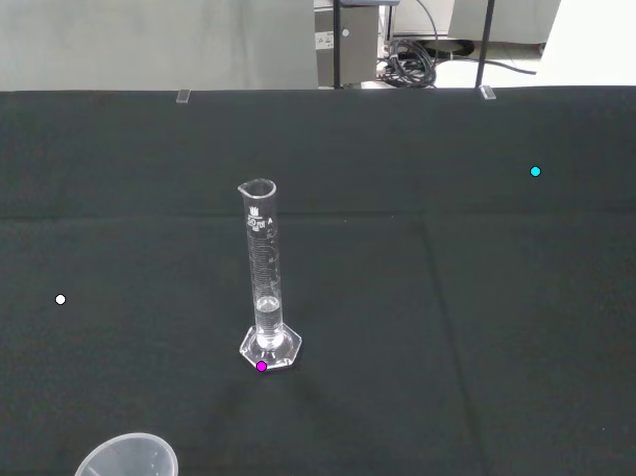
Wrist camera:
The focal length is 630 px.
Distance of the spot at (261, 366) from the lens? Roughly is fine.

Approx. 0.62 m

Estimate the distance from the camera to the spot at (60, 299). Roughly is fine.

Approx. 0.69 m

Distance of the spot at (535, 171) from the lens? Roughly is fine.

Approx. 0.89 m

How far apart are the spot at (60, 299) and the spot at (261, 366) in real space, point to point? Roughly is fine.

Approx. 0.24 m

